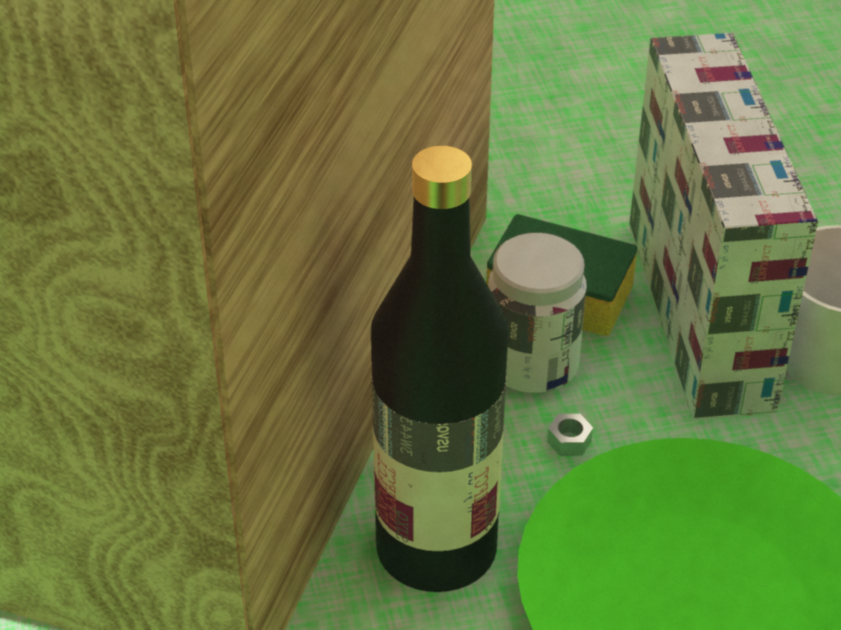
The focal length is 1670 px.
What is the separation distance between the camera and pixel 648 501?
1.064 metres

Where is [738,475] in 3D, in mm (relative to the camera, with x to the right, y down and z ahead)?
(203, 103, 1069)

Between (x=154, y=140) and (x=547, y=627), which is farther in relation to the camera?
(x=547, y=627)

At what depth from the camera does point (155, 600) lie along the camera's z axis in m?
0.947

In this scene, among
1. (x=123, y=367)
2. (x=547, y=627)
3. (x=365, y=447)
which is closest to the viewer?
(x=123, y=367)

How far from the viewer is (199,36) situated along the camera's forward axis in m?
0.678

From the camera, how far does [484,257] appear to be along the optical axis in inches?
49.13

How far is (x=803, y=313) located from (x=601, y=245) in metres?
0.164

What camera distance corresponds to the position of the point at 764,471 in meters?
1.067

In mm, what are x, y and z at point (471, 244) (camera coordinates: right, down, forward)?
(38, -53, 1254)

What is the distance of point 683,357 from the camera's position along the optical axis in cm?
113.5

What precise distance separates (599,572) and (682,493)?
0.274 ft

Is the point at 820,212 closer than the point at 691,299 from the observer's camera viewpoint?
No

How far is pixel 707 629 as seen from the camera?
39.23 inches

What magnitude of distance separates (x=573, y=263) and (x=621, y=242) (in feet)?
0.375

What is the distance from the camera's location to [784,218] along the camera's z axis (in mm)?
1016

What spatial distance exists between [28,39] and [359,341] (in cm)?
36.7
